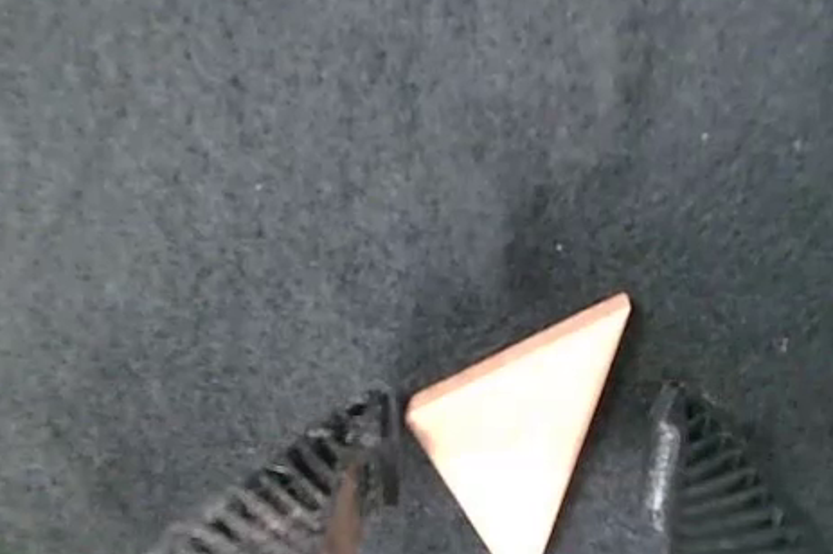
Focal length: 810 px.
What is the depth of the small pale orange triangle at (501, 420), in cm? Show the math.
Actual size ≈ 2.5 cm
Opposite edges: (421, 392), (580, 449)
Apparent size = √((580 − 421)² + (449 − 392)²) = 169 px
Distance = focal length × actual size / apparent size = 810 × 2.5 / 169 = 12.0 cm
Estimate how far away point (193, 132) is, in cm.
11.7
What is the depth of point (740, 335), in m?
0.118
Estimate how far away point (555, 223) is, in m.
0.116
